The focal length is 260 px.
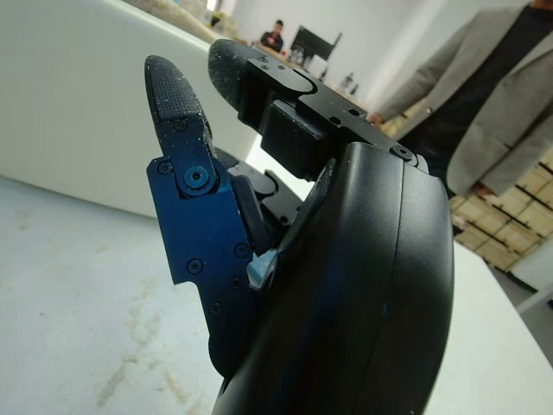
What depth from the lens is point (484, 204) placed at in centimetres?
282.3

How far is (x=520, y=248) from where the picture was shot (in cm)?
294.1

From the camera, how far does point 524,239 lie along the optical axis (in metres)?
2.876
